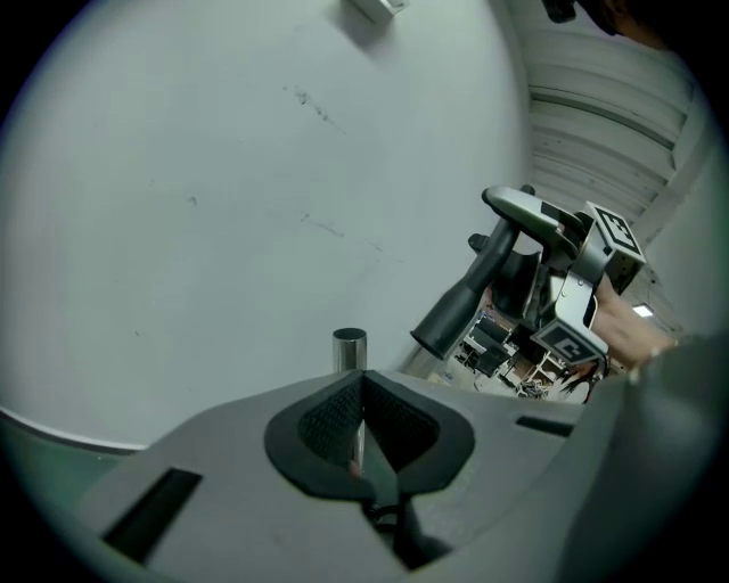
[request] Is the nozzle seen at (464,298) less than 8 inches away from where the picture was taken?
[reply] yes
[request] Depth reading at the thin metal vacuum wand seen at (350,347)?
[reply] It's 5.4 inches away.
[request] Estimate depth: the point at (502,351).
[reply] Estimated at 107.6 inches.
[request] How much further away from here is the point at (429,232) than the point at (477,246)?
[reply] I'd say 11.8 inches.
